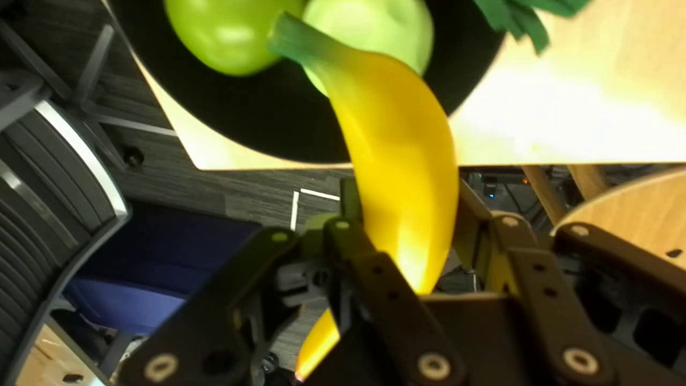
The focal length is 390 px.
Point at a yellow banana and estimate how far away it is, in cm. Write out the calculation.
Pixel: (387, 108)
Opposite edges: (350, 156), (441, 109)
Apparent span = √((441 − 350)² + (156 − 109)²) = 102 px
Real span ≈ 3.4 cm
Distance = focal length × real span ÷ apparent span = 390 × 3.4 ÷ 102 = 13.0 cm
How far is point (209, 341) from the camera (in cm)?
8.0
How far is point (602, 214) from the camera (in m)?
0.424
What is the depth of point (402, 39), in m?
0.164
